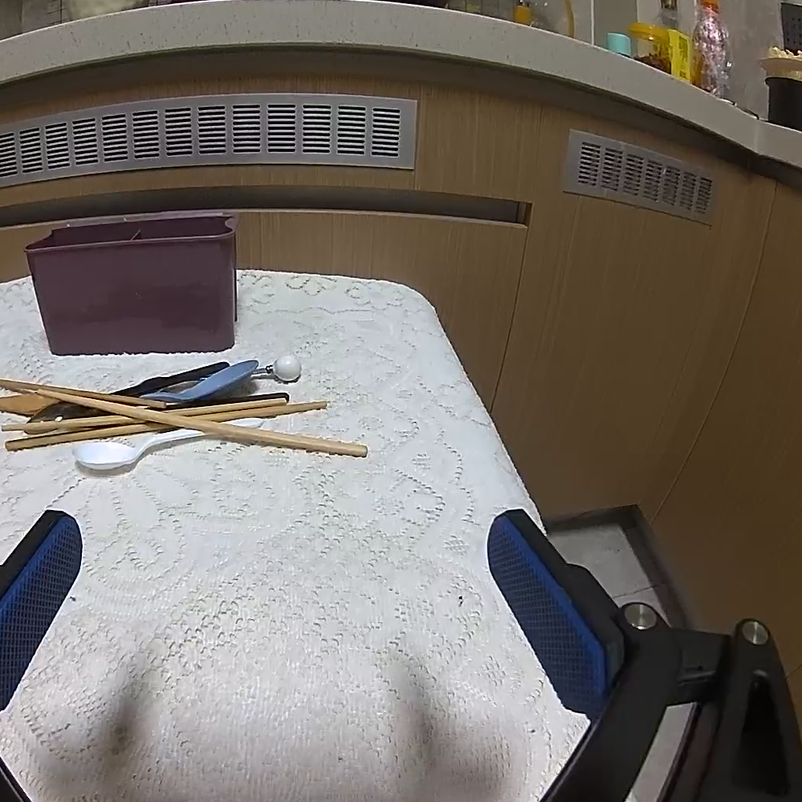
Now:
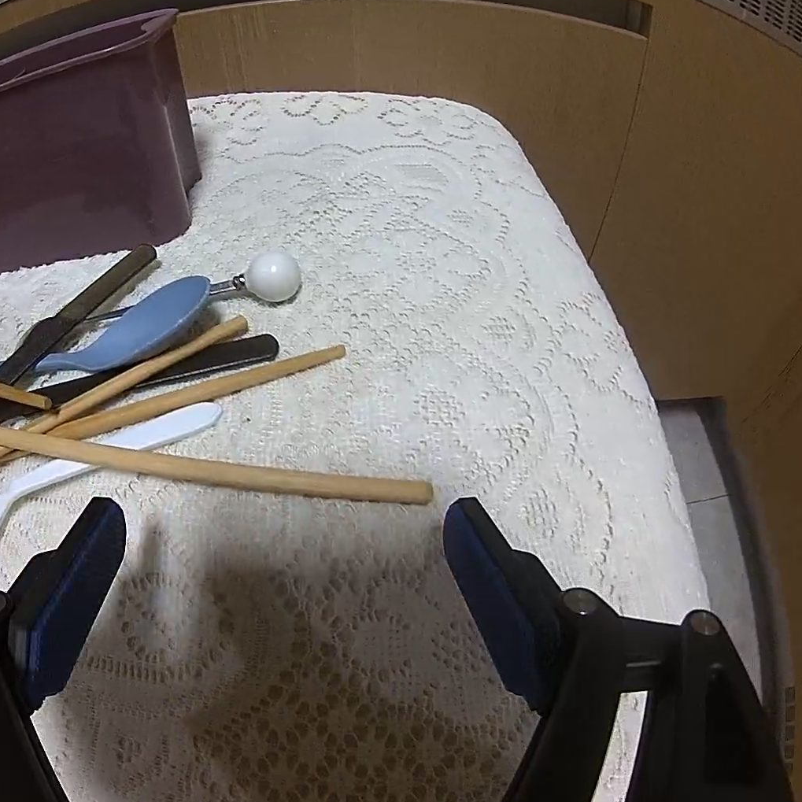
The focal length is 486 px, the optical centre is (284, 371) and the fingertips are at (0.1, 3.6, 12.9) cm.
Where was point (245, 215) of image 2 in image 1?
[266, 342]
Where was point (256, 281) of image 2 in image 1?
[278, 368]
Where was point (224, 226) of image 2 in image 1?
[255, 346]
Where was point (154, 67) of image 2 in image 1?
[232, 251]
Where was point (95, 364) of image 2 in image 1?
[184, 397]
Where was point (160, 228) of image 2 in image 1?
[219, 343]
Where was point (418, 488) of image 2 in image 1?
[360, 449]
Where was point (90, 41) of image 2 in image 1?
[187, 223]
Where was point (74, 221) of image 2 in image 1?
[168, 330]
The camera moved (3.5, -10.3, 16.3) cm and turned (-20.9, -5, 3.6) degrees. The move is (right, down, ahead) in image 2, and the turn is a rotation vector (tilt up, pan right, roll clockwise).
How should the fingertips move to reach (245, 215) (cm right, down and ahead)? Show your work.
Same point in image 1: (266, 342)
Lens distortion: too large to triangulate
Depth by eye ~ 24.3 cm
Right of the camera ~ -2.1 cm
Down from the camera ~ -8.1 cm
From the fingertips = (right, down, depth) - fingertips = (-2.1, -8.1, 24.3) - (0.1, 3.6, 12.9) = (-2.2, -11.7, 11.4) cm
If I closed now, would that point be between the fingertips? no
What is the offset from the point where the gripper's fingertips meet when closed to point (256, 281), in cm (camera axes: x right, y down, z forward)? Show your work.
Same point in image 1: (278, 368)
Lens distortion: small
With the camera's turn undone = (278, 368) rotated by (20.9, 5, -3.6) degrees = (316, 181)
Shift in y = 181 - 281 = -100 px
Pixels from centre = 181 - 371 = -190 px
Depth = (focal length * move down - pixels from centre * move ahead) / shift = (486 * (-10.3) - (-190) * 16.3) / (-100) = (-5005.8 - (-3097)) / (-100) = -1908.8 / (-100) = 19.1 cm
Right of the camera = (x - centre x) * depth / focal length = (256 - 284) * 19.1 / 486 = -1.1 cm
Down from the camera = (y - centre y) * depth / focal length = (281 - 371) * 19.1 / 486 = -3.5 cm
From the fingertips = (right, down, depth) - fingertips = (-1.1, -3.5, 19.1) - (0.1, 3.6, 12.9) = (-1.2, -7.1, 6.2) cm
If I closed now, would that point be between the fingertips? no
